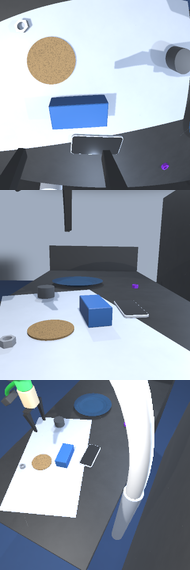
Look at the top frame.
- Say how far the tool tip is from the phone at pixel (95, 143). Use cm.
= 28.0
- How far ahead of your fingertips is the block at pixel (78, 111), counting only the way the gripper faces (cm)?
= 17.0
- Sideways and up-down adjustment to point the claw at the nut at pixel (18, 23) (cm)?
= 10.2 left, 12.9 up
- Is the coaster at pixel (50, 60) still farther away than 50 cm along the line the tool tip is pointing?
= No
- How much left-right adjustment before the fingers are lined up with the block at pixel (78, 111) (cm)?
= 1.6 right
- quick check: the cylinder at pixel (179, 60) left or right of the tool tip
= right
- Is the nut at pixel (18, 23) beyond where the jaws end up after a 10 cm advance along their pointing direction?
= Yes
